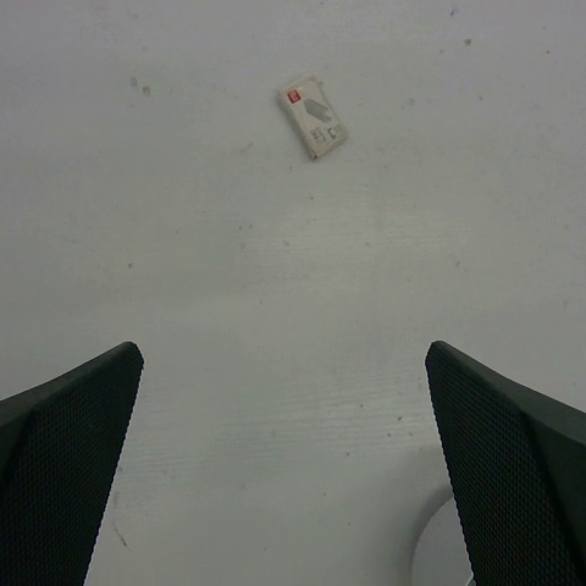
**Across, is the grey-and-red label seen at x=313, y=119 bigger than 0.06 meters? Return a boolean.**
false

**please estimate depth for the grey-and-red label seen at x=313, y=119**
0.358 meters

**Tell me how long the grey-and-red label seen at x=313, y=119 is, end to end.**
0.057 meters

